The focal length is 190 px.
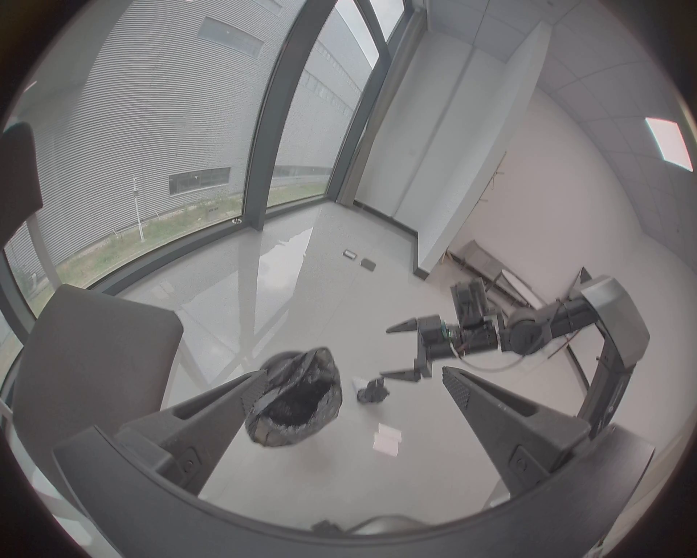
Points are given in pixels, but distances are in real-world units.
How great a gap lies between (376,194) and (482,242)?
1684 millimetres

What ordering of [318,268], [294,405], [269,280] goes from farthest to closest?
1. [318,268]
2. [269,280]
3. [294,405]

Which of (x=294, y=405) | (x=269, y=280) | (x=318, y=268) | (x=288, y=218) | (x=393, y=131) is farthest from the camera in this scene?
(x=393, y=131)

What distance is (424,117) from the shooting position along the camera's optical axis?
6.068 feet

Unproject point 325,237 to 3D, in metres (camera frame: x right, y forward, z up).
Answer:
(-0.196, 1.626, 0.371)

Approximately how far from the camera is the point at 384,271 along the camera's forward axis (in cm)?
154.9

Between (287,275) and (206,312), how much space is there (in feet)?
1.64

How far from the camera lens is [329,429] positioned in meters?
0.56

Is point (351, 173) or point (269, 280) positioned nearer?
point (269, 280)

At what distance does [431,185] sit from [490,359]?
220.4 centimetres

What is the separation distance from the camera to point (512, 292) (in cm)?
230.3

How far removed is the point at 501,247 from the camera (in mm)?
2206

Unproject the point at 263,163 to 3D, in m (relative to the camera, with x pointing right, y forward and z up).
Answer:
(-0.540, 1.031, 0.746)

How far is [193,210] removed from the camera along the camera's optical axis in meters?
0.86

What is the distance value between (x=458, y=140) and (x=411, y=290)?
6.868 ft

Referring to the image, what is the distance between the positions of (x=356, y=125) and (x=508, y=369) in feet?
9.87

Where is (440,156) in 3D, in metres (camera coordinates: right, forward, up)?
(1.212, 2.041, 1.611)

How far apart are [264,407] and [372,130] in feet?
8.96

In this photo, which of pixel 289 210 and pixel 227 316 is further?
pixel 289 210

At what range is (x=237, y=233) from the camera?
3.931ft

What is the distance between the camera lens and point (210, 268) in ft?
2.91

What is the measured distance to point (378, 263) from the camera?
162.4cm
